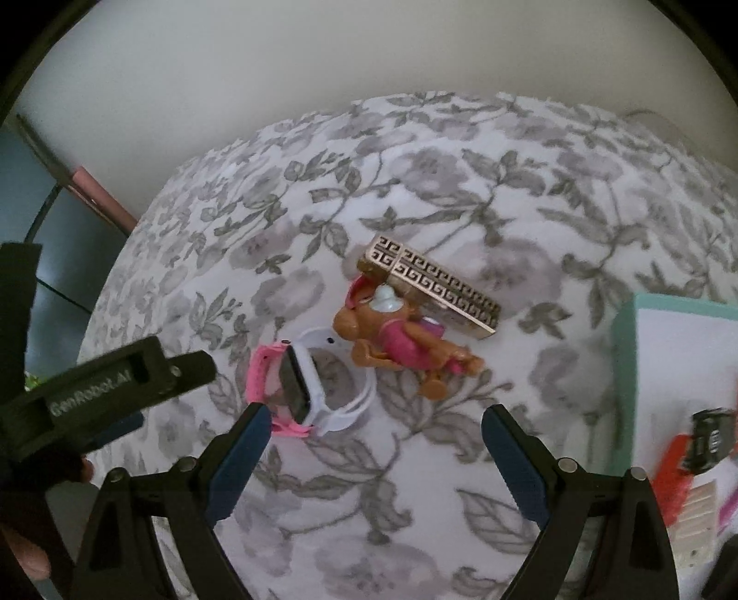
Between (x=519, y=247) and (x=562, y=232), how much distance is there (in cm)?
3.7

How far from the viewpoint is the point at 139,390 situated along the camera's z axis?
75 millimetres

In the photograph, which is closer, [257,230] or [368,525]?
[368,525]

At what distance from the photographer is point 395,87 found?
12.19 inches

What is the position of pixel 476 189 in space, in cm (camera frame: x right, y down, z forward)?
(7.9, -10.5, 19.3)

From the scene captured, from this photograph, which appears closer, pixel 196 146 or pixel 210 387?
pixel 210 387

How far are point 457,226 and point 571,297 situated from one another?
0.297 feet

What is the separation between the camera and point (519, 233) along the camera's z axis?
16.6 cm

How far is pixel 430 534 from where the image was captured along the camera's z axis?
119mm

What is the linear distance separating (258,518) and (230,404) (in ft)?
0.286

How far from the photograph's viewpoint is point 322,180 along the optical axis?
257 millimetres

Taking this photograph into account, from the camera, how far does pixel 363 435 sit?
152 mm

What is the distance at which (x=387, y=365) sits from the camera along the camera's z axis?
0.133m

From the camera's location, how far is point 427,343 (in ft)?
0.422

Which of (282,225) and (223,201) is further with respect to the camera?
(223,201)

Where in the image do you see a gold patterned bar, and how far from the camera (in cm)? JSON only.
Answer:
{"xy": [429, 282], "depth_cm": 13.9}

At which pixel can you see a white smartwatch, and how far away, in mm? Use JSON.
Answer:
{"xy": [318, 383], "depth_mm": 127}

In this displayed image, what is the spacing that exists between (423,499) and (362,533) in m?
0.042

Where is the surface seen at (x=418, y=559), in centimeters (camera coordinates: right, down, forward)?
(2.4, 12.6, 11.4)

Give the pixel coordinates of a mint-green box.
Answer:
(664, 369)

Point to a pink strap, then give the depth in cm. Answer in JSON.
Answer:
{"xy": [265, 388], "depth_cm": 18.5}
